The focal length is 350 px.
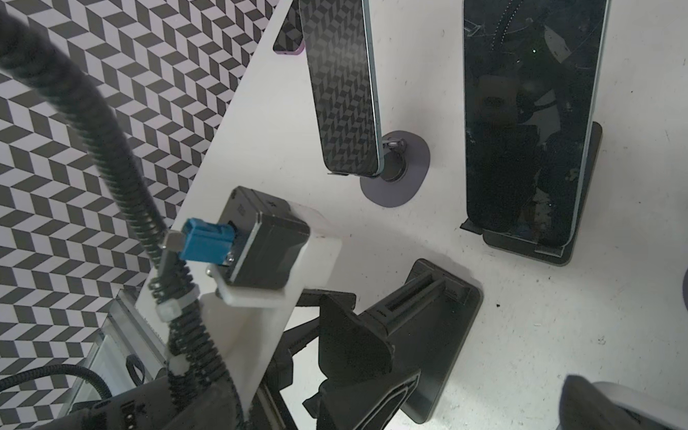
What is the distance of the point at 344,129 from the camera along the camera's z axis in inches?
12.02

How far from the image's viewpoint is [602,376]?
8.59 inches

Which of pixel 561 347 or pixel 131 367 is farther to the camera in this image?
pixel 131 367

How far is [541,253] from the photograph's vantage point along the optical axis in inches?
10.07

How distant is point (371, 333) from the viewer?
21.5 centimetres

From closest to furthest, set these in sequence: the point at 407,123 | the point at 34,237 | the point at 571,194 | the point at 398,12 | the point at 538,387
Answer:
1. the point at 571,194
2. the point at 538,387
3. the point at 407,123
4. the point at 398,12
5. the point at 34,237

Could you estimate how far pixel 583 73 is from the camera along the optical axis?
15.5cm

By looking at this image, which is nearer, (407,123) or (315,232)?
(315,232)

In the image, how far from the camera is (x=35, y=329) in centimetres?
57.3

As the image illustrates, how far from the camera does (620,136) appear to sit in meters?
0.248

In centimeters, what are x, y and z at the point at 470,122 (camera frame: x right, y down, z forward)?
(8.1, -5.4, 20.7)

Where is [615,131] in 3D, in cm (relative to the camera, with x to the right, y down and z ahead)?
(21.8, -6.3, 25.1)

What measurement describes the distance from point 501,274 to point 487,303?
0.025 metres

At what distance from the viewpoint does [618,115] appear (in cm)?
25.2

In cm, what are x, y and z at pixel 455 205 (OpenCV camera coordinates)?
(10.8, -0.8, 31.5)

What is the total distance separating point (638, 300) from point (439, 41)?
1.008ft

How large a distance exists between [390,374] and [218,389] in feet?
0.433

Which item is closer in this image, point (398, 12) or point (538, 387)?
point (538, 387)

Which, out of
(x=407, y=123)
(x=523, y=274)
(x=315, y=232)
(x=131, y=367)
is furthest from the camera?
(x=131, y=367)

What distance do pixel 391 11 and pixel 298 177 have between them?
24.1 centimetres

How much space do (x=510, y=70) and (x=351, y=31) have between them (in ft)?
0.454

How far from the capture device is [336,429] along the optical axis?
0.159 metres

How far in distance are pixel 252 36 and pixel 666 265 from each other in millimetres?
698
